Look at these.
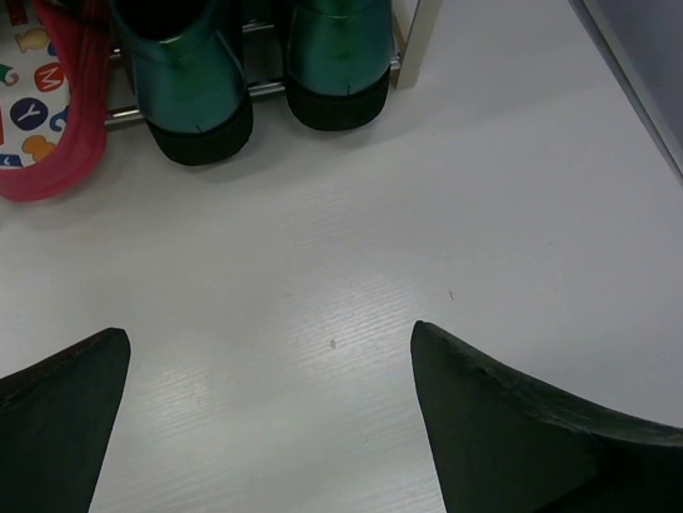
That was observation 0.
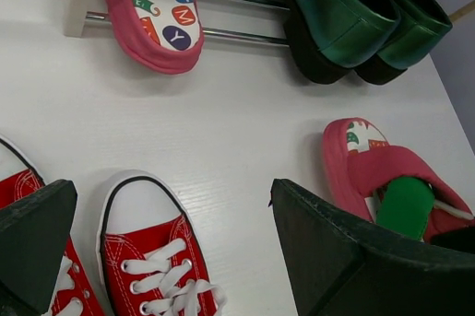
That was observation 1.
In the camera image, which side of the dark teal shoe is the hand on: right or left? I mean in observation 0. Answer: right
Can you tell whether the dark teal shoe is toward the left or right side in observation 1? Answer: right
